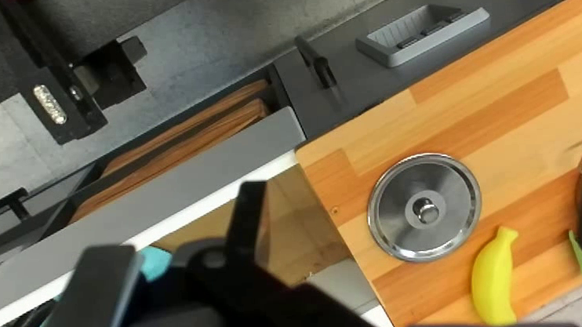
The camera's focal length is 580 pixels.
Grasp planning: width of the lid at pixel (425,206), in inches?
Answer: It measures about 3.7 in.
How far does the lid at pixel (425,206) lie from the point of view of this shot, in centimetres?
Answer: Roughly 46.2 cm.
